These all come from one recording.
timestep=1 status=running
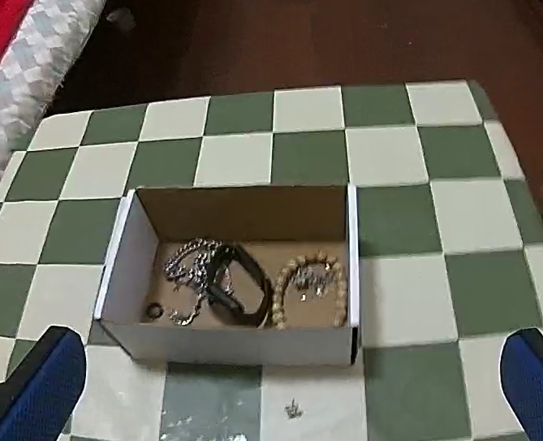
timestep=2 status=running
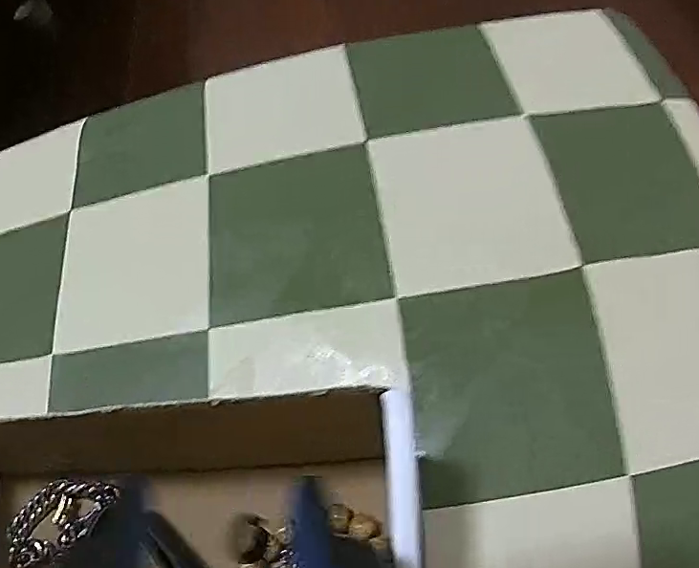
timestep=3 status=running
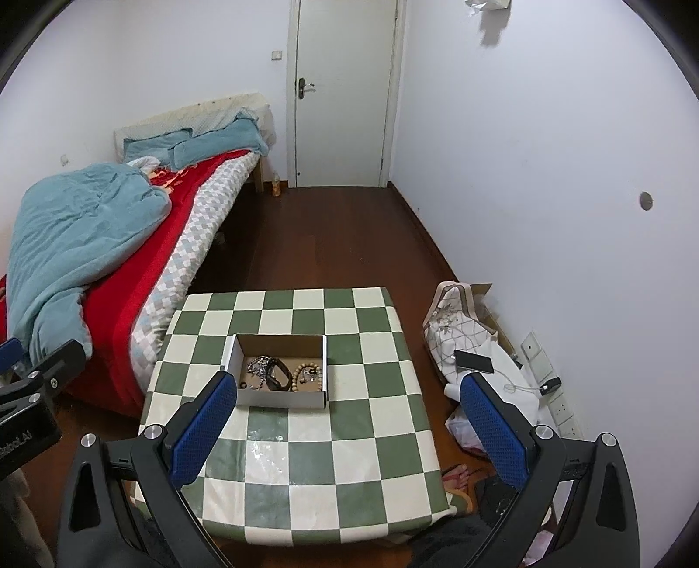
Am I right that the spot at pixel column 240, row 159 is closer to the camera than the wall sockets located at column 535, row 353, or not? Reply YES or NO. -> NO.
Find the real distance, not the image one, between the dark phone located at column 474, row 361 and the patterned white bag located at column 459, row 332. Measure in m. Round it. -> 0.13 m.
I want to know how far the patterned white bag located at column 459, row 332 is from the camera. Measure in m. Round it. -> 0.91 m.
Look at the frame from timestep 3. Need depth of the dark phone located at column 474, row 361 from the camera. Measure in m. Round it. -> 0.81 m.
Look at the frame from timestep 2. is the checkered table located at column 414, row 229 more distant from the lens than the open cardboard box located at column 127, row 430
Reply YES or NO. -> YES.
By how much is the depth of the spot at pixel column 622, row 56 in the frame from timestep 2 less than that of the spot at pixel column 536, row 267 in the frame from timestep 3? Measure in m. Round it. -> 0.48 m.
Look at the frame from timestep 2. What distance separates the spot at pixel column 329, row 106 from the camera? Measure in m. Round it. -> 0.27 m.
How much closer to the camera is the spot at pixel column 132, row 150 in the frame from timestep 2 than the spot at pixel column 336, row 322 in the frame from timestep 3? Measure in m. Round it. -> 0.32 m.
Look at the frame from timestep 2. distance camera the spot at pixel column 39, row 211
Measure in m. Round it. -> 0.27 m.
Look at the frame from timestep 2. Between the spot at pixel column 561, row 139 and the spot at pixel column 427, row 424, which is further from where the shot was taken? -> The spot at pixel column 561, row 139.
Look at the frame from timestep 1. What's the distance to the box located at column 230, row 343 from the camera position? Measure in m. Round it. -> 0.33 m.
